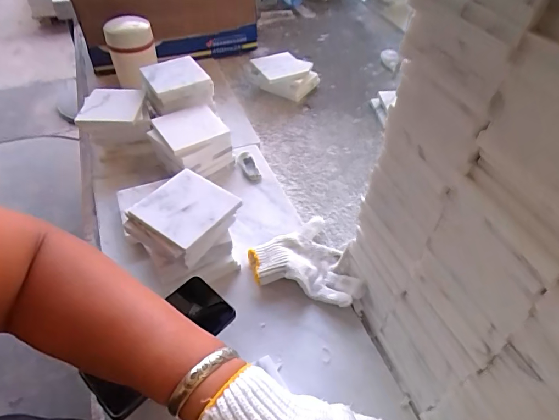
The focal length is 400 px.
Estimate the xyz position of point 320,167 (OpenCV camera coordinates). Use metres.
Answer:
(0.079, -0.080, 0.755)

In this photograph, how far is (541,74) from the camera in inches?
8.95

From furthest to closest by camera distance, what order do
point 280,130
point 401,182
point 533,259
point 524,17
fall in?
point 280,130 → point 401,182 → point 533,259 → point 524,17

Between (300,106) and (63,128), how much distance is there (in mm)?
1677

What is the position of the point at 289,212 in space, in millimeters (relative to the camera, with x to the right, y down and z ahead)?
(17, 4, 654)

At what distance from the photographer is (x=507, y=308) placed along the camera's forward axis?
11.75 inches

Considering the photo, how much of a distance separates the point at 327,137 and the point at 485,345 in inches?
21.76

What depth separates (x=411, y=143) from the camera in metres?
0.352

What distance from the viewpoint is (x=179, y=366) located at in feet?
0.832

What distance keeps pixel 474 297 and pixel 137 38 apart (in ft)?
2.394

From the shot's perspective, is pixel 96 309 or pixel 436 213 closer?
pixel 96 309

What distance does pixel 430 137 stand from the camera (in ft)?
1.088

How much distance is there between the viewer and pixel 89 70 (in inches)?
37.24

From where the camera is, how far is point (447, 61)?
0.288 m

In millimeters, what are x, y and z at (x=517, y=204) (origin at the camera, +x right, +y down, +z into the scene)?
(161, -4, 267)

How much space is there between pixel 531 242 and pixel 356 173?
0.492m

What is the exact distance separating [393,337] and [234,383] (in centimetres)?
28.8

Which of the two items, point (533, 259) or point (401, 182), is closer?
point (533, 259)

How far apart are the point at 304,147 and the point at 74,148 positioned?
1665 millimetres

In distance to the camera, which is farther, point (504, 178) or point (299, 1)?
point (299, 1)

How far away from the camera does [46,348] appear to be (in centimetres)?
29.9

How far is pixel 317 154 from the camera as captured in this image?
779mm

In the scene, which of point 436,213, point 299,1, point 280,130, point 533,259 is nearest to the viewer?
point 533,259
